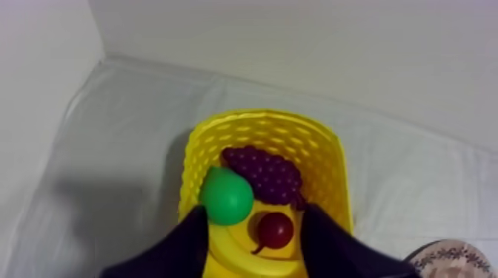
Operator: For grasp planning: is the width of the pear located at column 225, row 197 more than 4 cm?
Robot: yes
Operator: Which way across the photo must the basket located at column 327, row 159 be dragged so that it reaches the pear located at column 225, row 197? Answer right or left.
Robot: left
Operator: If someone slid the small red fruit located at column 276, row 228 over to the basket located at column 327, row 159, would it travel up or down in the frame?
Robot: up
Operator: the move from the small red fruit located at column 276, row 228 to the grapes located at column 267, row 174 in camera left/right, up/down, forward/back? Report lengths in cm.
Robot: left by 1.1 / up by 7.0 / forward by 2.8
